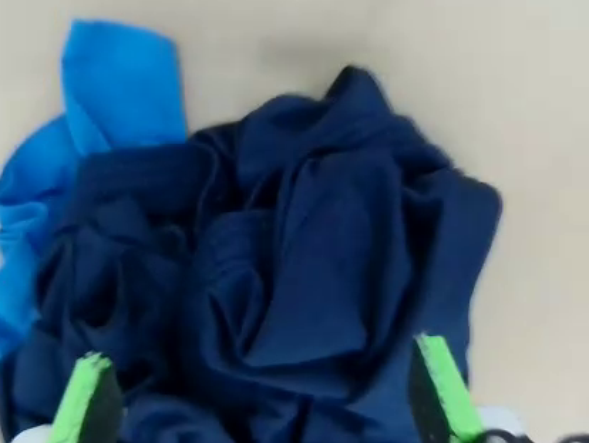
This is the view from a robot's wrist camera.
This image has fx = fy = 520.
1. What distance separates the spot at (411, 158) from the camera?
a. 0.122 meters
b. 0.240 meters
b.
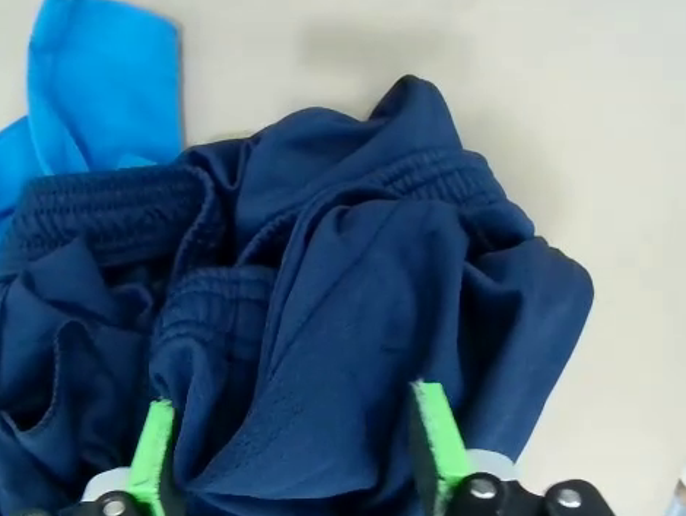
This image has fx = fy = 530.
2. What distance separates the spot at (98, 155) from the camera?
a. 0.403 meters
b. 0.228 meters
b.
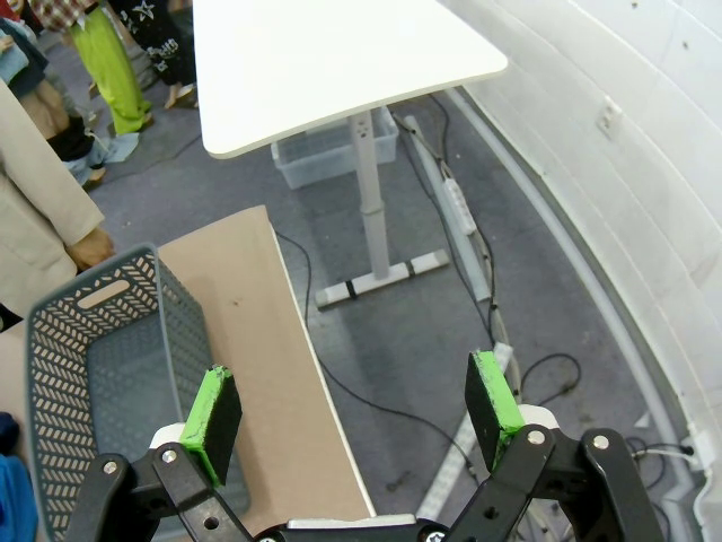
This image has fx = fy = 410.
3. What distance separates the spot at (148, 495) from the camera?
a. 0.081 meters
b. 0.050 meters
a.
